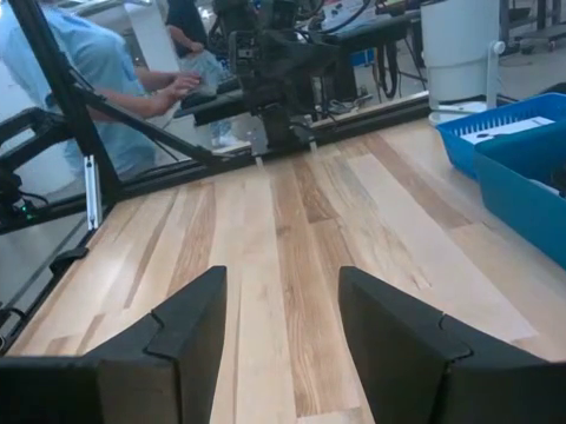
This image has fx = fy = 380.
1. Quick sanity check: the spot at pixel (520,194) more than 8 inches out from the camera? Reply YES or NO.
YES.
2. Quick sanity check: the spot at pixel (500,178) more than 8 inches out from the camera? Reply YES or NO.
YES.
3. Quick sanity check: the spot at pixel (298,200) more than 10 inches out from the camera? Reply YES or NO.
YES.
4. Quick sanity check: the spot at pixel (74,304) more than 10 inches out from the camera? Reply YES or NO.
YES.
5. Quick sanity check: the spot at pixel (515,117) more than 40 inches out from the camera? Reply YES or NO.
NO.
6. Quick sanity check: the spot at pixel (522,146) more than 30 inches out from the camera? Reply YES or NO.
NO.
